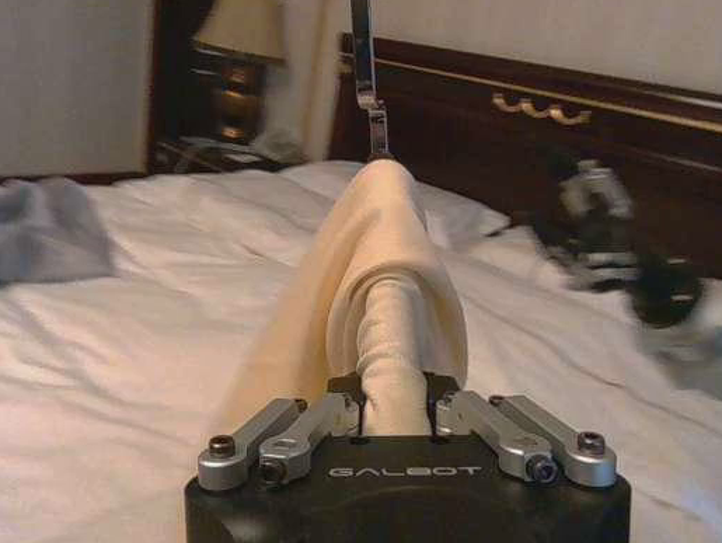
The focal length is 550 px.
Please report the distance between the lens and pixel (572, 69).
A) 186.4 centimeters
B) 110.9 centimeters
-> A
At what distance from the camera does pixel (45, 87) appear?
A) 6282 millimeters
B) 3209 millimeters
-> B
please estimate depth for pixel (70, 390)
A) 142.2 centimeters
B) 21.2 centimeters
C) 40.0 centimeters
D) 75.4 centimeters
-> D
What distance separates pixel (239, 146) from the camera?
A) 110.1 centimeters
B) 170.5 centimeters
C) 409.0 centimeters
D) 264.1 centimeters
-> D
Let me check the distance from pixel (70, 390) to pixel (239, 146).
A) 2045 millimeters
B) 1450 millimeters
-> A
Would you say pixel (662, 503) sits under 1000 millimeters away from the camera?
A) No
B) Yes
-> B
